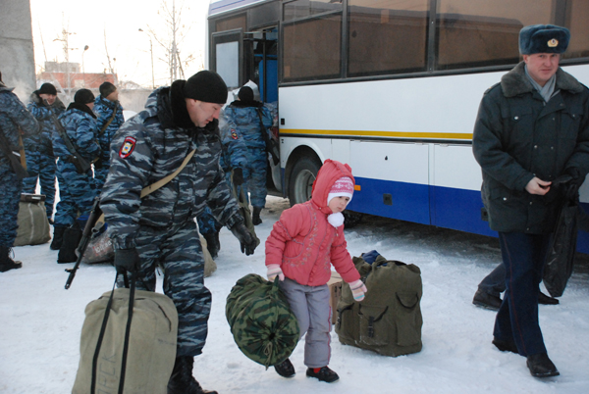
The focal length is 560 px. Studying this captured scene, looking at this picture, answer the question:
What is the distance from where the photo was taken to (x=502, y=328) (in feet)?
11.3

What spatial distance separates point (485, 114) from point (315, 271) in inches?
51.3

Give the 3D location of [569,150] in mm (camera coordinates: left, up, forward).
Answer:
(-1526, 258, 3090)

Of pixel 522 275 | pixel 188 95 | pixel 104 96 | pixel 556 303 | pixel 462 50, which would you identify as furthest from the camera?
pixel 104 96

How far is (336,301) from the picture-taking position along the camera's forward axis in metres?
3.97

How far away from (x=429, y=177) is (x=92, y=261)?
3483mm

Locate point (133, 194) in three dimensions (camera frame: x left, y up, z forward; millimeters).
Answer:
(745, 11, 2570)

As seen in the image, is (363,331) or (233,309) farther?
(363,331)

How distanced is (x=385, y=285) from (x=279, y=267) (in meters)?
0.83

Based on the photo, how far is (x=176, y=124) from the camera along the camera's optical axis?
2.68m

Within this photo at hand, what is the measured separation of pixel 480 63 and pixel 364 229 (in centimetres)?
283

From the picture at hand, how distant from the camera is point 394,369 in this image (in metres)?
3.22

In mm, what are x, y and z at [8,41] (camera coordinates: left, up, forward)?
(5459, 2968, 10633)

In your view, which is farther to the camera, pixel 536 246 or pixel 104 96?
pixel 104 96

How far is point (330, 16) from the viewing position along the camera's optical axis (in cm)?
661

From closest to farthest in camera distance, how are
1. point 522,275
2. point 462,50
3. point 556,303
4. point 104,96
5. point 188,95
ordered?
1. point 188,95
2. point 522,275
3. point 556,303
4. point 462,50
5. point 104,96

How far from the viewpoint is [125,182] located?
255cm

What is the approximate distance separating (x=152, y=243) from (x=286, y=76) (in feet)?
16.2

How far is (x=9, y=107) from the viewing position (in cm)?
550

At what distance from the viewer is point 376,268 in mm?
3482

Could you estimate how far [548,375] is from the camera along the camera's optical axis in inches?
120

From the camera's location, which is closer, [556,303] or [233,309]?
[233,309]

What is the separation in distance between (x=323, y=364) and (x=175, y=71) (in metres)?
27.0
